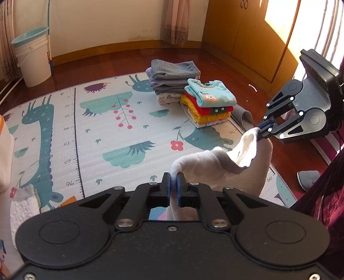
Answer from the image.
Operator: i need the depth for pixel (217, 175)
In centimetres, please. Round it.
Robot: Maybe 16 cm.
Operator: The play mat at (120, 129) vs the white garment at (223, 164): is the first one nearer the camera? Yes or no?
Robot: No
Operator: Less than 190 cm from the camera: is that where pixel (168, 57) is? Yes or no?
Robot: Yes
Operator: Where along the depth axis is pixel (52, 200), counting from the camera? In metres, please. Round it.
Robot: About 0.42 m from the camera.
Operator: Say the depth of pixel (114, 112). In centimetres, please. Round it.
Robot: That's 77 cm.
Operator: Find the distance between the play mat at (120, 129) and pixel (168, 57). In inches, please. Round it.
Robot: 42 in
